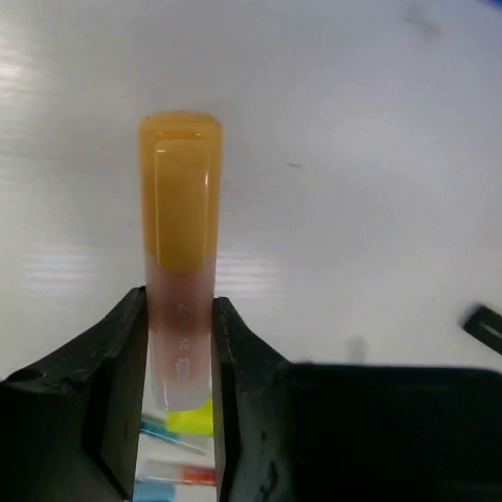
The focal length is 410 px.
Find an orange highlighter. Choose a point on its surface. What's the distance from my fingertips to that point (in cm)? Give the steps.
Where the fingertips would meet: at (179, 300), depth ≈ 14.9 cm
Orange highlighter: at (181, 141), depth ≈ 10.7 cm
Forward = object depth − fingertip depth = 10.7 − 14.9 = -4.2 cm
Right of the fingertips ≈ 0.2 cm
Down from the fingertips ≈ -4.6 cm
Distance = √(forward² + right² + down²) = √((-4.2)² + 0.2² + (-4.6)²) = 6.2 cm
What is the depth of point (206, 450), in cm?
30.4
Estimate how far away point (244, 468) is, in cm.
6.3
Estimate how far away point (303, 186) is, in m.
0.237
